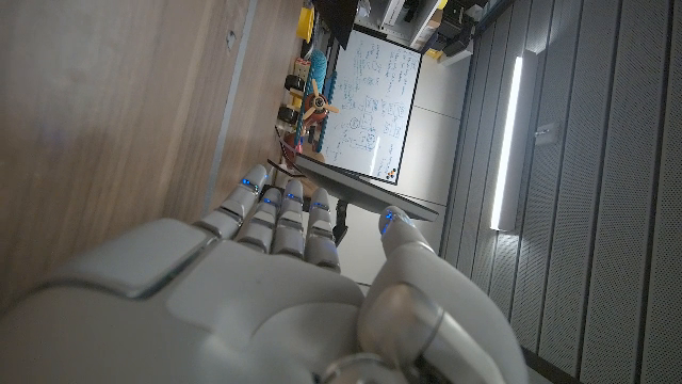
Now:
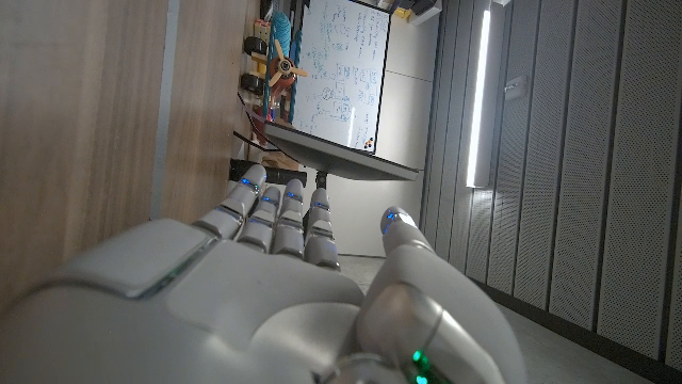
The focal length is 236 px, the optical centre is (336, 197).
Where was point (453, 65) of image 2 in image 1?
[482, 105]
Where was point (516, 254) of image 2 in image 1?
[543, 307]
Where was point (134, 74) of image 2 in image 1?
[206, 115]
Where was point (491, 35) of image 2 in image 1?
[523, 80]
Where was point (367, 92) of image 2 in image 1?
[393, 124]
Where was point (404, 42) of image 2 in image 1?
[433, 80]
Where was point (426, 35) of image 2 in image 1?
[456, 75]
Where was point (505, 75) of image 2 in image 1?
[536, 120]
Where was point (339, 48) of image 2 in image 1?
[370, 82]
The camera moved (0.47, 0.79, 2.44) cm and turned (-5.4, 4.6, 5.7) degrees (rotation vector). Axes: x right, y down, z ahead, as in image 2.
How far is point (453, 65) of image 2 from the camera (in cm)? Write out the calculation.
Same point in image 1: (482, 105)
Lens distortion: small, but non-square pixels can throw off triangulation
Depth ≈ 220.6 cm
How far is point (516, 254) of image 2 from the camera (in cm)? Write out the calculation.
Same point in image 1: (543, 307)
Lens distortion: small, but non-square pixels can throw off triangulation
Depth ≈ 146.5 cm
